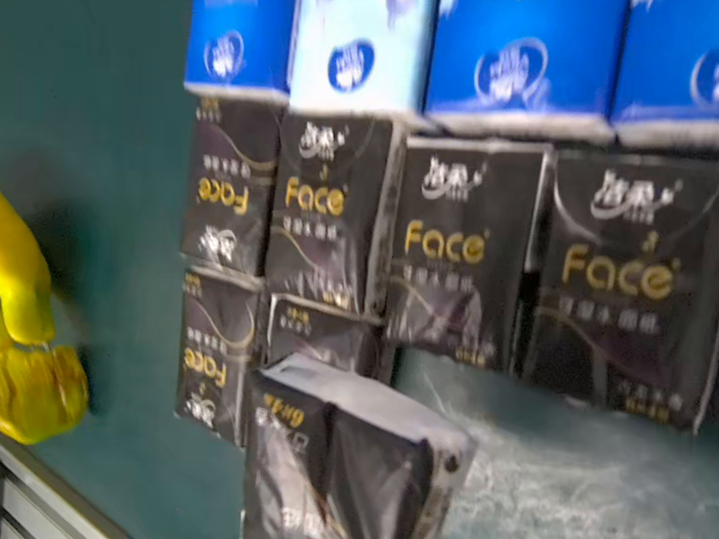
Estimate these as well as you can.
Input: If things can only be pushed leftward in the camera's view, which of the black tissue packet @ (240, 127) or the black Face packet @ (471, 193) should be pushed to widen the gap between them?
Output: The black tissue packet.
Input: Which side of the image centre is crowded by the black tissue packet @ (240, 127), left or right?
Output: Left.
